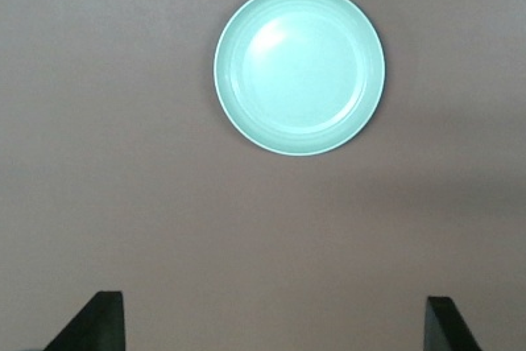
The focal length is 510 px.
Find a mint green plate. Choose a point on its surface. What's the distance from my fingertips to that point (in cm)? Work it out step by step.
Where the fingertips would meet: pixel (275, 321), depth ≈ 16.4 cm
Mint green plate: pixel (298, 53), depth ≈ 61.3 cm
Ahead = object depth - fingertip depth = 61.3 - 16.4 = 44.9 cm
Right of the fingertips ≈ 0.0 cm
Down from the fingertips ≈ -15.2 cm
Total distance = √(ahead² + right² + down²) = √(44.9² + 0.0² + (-15.2)²) = 47.4 cm
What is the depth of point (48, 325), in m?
0.676
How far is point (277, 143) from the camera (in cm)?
61.8
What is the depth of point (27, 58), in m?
0.620
